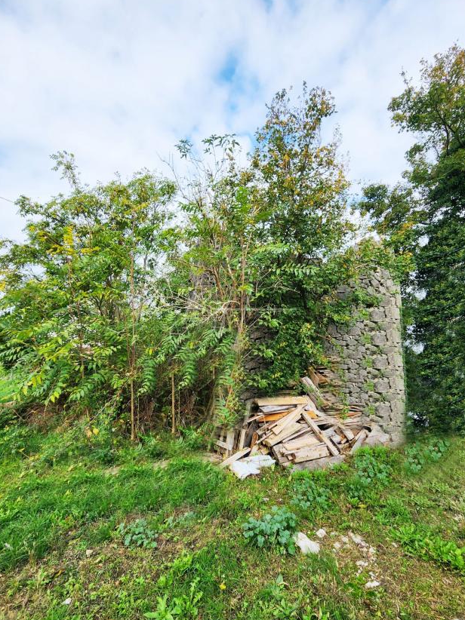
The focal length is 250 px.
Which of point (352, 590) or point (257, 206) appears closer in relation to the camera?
point (352, 590)

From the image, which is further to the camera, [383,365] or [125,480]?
[383,365]

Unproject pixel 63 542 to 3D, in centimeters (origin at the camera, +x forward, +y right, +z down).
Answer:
(249, -169, 234)

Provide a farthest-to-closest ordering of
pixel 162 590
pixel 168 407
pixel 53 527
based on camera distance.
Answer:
pixel 168 407 > pixel 53 527 > pixel 162 590

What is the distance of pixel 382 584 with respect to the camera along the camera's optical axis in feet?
7.13

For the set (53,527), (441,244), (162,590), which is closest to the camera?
(162,590)

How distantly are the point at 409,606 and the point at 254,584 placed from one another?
1240mm

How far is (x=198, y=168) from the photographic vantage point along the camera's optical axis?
17.3 ft

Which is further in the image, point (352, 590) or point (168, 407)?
point (168, 407)

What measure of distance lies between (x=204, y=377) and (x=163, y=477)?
2172 millimetres

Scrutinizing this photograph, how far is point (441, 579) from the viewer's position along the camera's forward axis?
2209 mm

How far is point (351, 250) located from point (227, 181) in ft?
10.6

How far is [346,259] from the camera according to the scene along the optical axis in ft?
18.3

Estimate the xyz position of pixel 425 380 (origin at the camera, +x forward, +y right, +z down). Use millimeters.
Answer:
(6118, 4783, 1753)

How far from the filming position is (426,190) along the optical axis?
29.3 feet

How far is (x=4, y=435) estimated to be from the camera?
4842 millimetres

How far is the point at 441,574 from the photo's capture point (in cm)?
227

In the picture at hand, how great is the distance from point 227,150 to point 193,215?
5.37 feet

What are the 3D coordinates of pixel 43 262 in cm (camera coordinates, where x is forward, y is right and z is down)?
(433, -324, -82)

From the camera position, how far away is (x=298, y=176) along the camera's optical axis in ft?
20.1

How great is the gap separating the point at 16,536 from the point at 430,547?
13.8ft

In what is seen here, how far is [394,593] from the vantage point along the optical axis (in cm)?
208

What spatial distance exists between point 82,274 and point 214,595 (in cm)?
461
